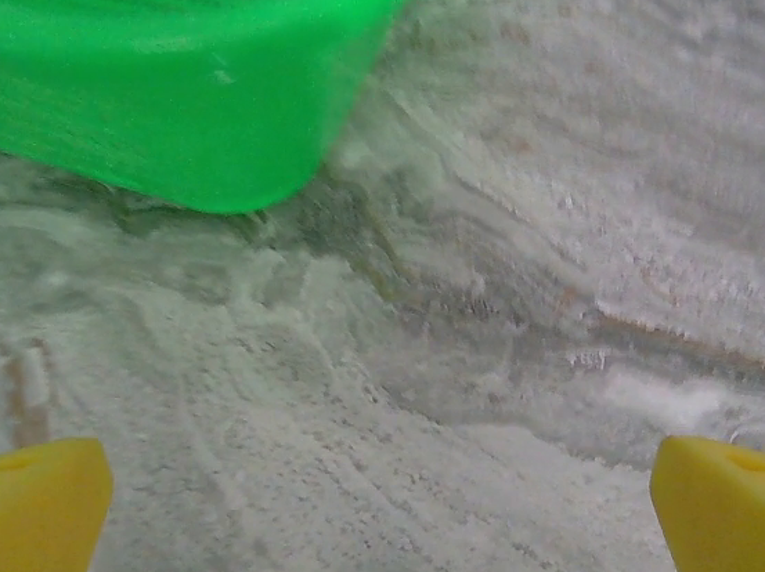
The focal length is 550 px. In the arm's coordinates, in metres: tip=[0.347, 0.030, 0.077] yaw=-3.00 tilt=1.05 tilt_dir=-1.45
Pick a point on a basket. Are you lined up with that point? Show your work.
Basket: at (170, 71)
Where the gripper would land if it went straight down: (370, 527)
Offset right in the picture ≈ -0.040 m
Offset up in the picture ≈ 0.065 m
Picture right, in the arm's axes = (cos(yaw), sin(yaw)) = (cos(-3.00), sin(-3.00)) = (-0.990, -0.141)
Picture up, in the arm's axes = (-sin(yaw), cos(yaw)) = (0.141, -0.990)
Move = offset right × picture right + offset up × picture up = -0.040 × (-0.990, -0.141) + 0.065 × (0.141, -0.990) = (0.049, -0.059) m
New position = tip + move = (0.347, 0.030) + (0.049, -0.059) = (0.396, -0.029) m
Distance to move = √(0.049² + (-0.059)²) = 0.077 m
Lined up (within 0.02 m)? 0.077 ≥ 0.02, so no
